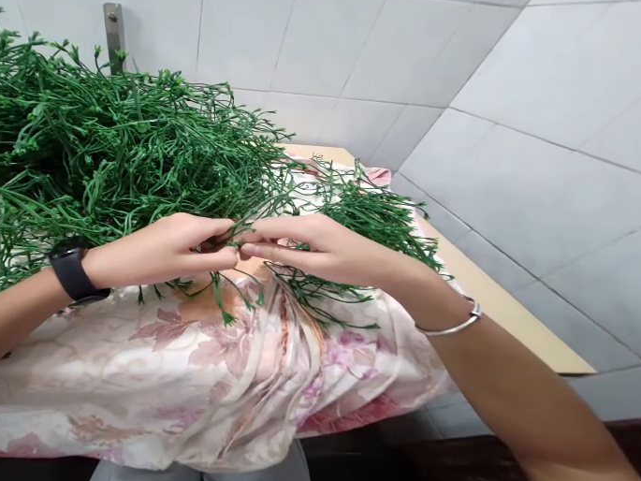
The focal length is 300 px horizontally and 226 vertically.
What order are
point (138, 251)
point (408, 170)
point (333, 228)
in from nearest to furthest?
point (138, 251) < point (333, 228) < point (408, 170)

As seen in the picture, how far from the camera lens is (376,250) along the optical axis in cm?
22.4

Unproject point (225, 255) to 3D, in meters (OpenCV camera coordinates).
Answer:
(-0.066, 0.015, 0.203)

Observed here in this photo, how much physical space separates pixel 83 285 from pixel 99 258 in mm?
23

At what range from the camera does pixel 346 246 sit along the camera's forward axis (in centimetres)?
21.7

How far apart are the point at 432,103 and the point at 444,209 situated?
11.78 inches

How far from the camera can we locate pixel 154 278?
0.540 ft

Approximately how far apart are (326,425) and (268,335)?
20.5 cm

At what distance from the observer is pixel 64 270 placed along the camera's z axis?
0.442ft

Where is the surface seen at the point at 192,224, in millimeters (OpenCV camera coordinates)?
(-83, -14, 184)

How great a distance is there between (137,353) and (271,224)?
162mm

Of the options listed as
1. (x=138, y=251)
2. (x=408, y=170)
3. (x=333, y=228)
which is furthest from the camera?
(x=408, y=170)

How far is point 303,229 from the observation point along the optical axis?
0.707ft

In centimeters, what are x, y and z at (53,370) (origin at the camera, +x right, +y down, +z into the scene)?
(-18.2, 12.6, 16.4)

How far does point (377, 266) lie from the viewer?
223 millimetres

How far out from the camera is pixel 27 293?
12.7 centimetres

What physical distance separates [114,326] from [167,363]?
5.7 cm

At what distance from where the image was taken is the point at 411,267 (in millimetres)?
232

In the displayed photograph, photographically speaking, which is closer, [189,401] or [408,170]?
[189,401]

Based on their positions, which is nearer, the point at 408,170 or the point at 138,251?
the point at 138,251

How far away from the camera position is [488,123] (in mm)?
689

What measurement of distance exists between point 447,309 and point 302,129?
2.009 ft
